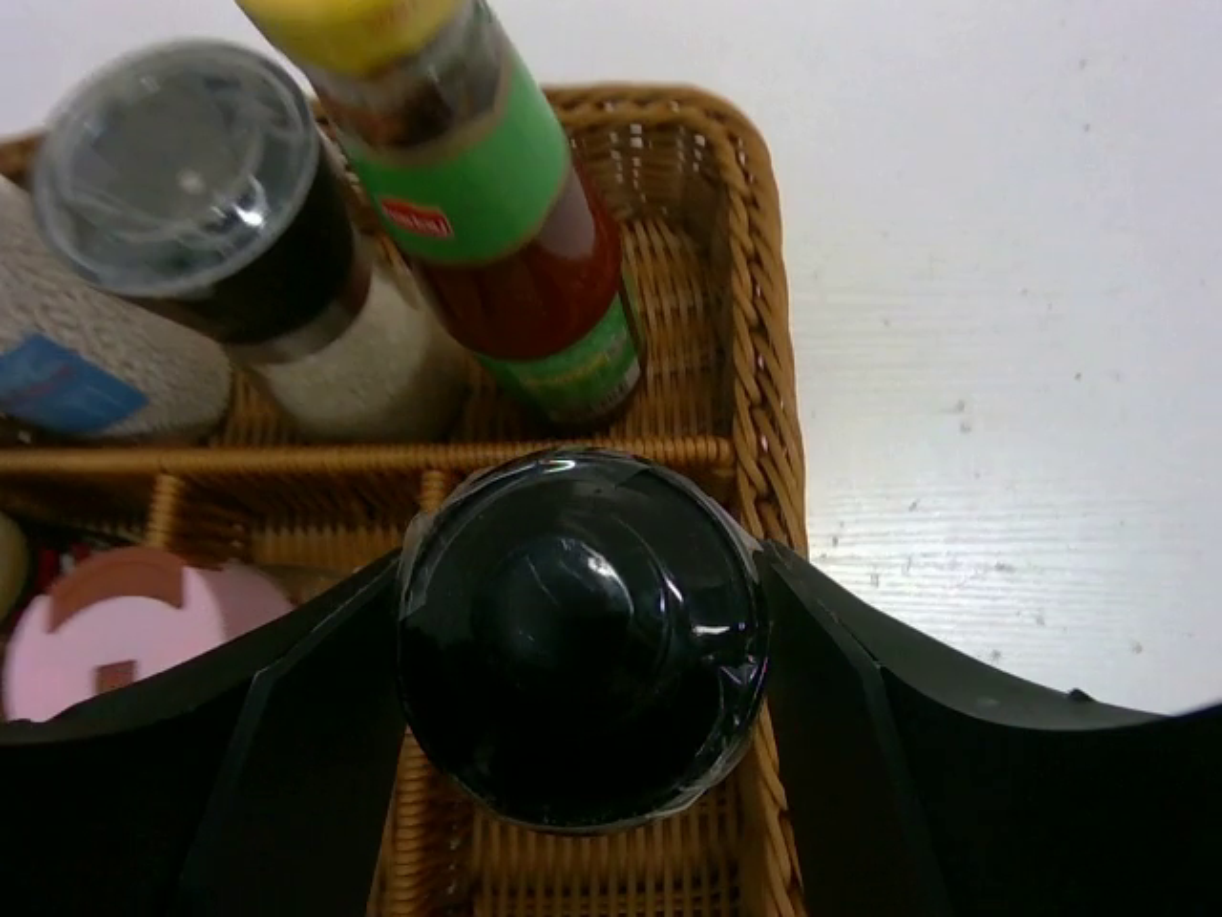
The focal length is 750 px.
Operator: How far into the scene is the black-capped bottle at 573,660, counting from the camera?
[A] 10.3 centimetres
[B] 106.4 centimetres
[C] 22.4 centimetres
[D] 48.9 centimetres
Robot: A
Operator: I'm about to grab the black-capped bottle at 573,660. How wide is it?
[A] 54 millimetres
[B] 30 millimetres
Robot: A
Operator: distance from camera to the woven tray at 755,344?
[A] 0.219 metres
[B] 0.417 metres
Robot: A
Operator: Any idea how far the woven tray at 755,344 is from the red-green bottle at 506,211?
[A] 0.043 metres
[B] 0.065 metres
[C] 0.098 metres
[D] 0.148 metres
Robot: C
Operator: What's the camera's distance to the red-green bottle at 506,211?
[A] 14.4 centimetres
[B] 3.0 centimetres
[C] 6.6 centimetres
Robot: A
